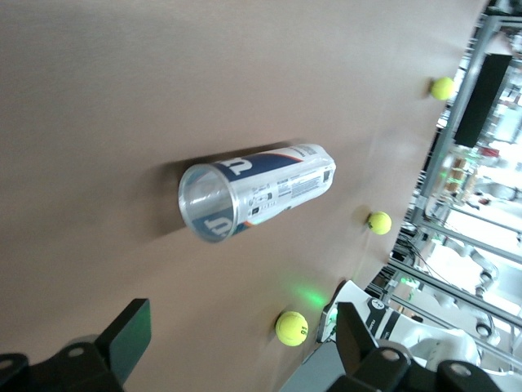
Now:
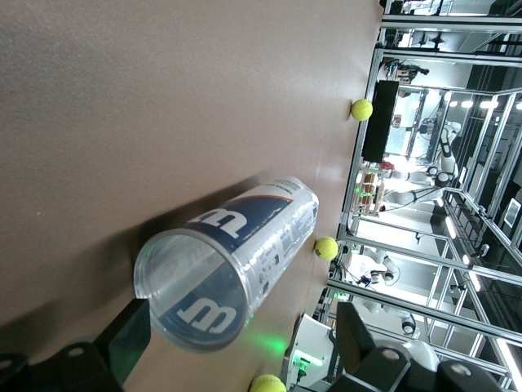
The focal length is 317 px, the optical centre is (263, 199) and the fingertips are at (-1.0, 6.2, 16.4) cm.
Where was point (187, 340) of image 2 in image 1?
[204, 236]
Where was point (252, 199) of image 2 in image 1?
[266, 155]
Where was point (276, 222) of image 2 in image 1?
[276, 172]
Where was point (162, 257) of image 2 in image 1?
[199, 183]
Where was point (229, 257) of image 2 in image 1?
[228, 185]
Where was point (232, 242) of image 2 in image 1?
[233, 177]
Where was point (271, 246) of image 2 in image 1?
[265, 185]
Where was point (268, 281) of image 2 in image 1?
[258, 208]
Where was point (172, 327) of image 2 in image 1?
[197, 226]
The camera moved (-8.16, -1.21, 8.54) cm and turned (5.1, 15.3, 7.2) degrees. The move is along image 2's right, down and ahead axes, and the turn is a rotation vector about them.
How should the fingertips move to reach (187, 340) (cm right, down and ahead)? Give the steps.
Match in image 1: (204, 236)
Lens distortion: small
Without the rotation = (204, 236) rotated by (-5.1, -15.3, -7.2) degrees = (116, 283)
Shift in x = 116 − 187 = -71 px
Pixels from centre = 116 − 263 = -147 px
Depth = (focal length × move right − pixels from centre × move ahead) / shift = (317 × (-8.16) − (-147) × 8.54) / (-71) = (-2586.72 − (-1255.38)) / (-71) = -1331.34 / (-71) = 18.8 cm
Right of the camera = (x − centre x) × depth / focal length = (187 − 263) × 18.8 / 317 = -4.5 cm
Down from the camera = (y − centre y) × depth / focal length = (340 − 199) × 18.8 / 317 = 8.4 cm
From the fingertips = (right, down, depth) − fingertips = (-4.5, 8.4, 18.8) − (-1.0, 6.2, 16.4) = (-3.5, 2.2, 2.4) cm
Would the fingertips close on that exact spot? no
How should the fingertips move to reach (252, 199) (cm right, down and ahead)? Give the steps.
Match in image 1: (266, 155)
Lens distortion: small
Without the rotation = (266, 155) rotated by (-5.1, -15.3, -7.2) degrees = (176, 188)
Shift in x = 176 − 252 = -76 px
Pixels from centre = 176 − 263 = -87 px
Depth = (focal length × move right − pixels from centre × move ahead) / shift = (317 × (-8.16) − (-87) × 8.54) / (-76) = (-2586.72 − (-742.98)) / (-76) = -1843.74 / (-76) = 24.3 cm
Right of the camera = (x − centre x) × depth / focal length = (252 − 263) × 24.3 / 317 = -0.8 cm
Down from the camera = (y − centre y) × depth / focal length = (199 − 199) × 24.3 / 317 = 0.0 cm
From the fingertips = (right, down, depth) − fingertips = (-0.8, 0.0, 24.3) − (-1.0, 6.2, 16.4) = (0.2, -6.2, 7.9) cm
Would the fingertips close on that exact spot? no
